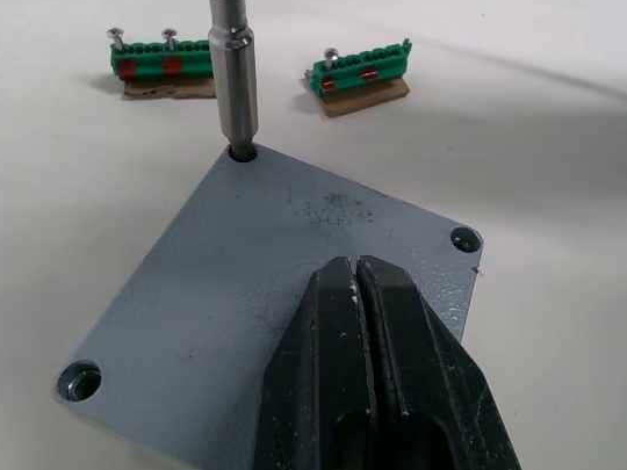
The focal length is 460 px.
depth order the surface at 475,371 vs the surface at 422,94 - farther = the surface at 422,94
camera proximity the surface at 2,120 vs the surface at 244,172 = the surface at 244,172
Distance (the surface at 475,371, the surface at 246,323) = 48 millimetres
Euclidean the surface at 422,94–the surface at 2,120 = 188 millimetres
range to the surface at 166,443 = 83 millimetres
